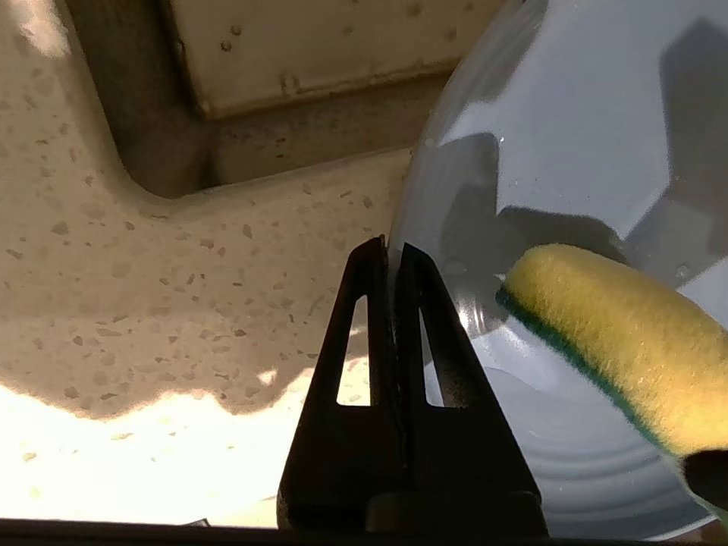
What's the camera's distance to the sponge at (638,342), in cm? 11.9
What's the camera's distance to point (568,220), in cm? 14.5
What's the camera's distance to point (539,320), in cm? 12.8
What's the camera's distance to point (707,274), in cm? 16.8
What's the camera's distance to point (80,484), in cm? 14.2
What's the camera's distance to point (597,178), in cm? 14.2
